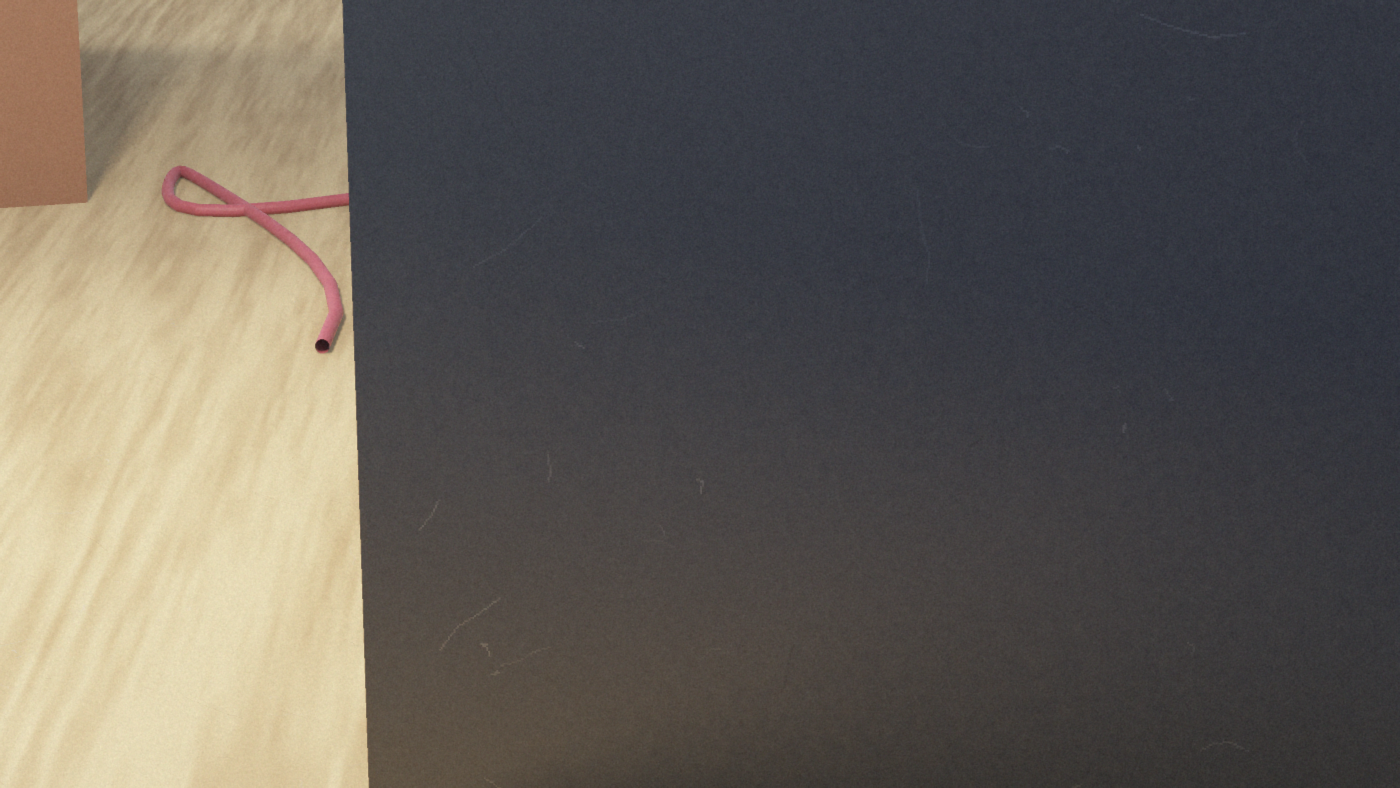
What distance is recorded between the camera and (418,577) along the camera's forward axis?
63.0 centimetres

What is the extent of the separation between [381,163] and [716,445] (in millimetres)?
77

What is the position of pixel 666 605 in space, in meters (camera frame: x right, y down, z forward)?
(-0.006, 0.038, 0.624)

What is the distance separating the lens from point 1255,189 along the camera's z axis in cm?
58.8

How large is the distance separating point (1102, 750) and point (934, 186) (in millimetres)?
105

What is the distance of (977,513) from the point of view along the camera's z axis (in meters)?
0.610

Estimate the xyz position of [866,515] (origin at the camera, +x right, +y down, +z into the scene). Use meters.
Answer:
(0.029, 0.021, 0.613)

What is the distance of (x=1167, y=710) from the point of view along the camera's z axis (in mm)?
613

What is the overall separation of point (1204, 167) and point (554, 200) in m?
0.112

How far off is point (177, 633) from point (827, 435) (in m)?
0.199

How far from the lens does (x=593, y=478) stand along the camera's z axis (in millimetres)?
620

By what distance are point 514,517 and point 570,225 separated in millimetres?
54

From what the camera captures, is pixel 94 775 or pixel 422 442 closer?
pixel 422 442

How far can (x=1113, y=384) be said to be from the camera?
60.0cm

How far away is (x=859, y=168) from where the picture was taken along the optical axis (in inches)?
23.56

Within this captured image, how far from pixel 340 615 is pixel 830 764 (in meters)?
0.171

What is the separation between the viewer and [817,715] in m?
0.624

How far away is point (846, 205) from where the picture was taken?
0.600 meters

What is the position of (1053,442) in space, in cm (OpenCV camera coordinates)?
(6.1, 0.8, 60.5)
